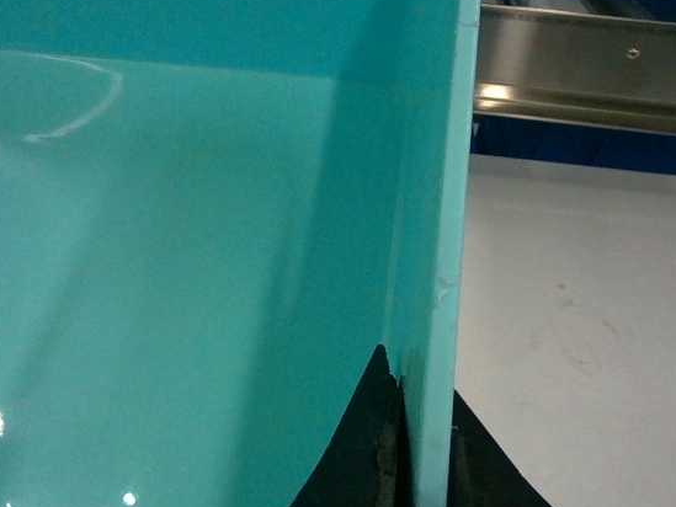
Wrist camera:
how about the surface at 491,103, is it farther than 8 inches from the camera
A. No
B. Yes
B
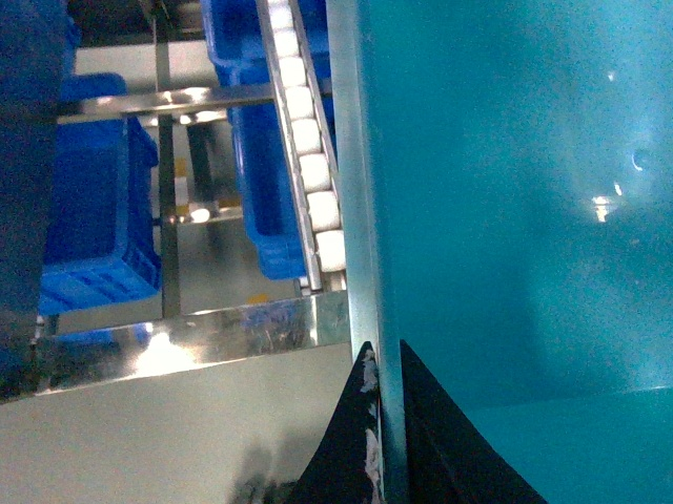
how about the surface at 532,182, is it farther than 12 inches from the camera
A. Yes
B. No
B
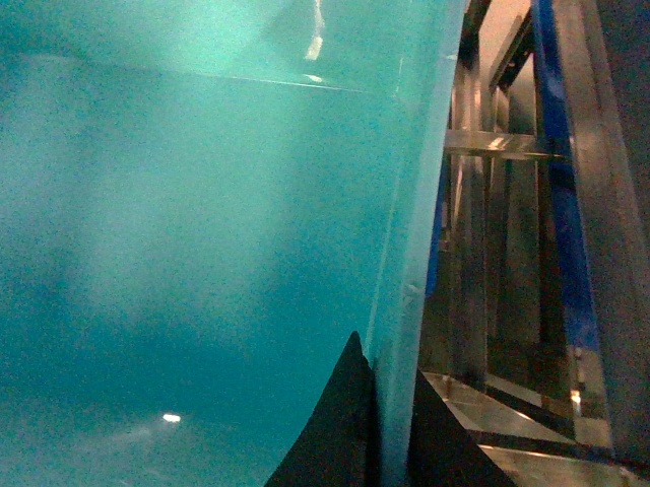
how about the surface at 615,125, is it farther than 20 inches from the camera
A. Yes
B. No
B
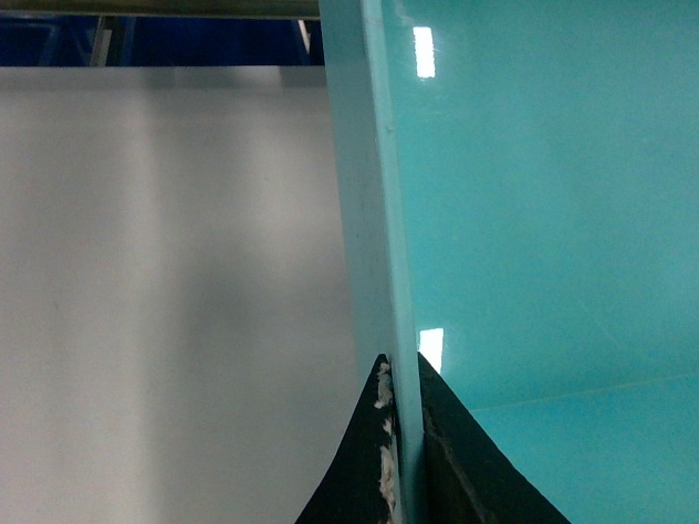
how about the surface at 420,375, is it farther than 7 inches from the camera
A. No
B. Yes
A
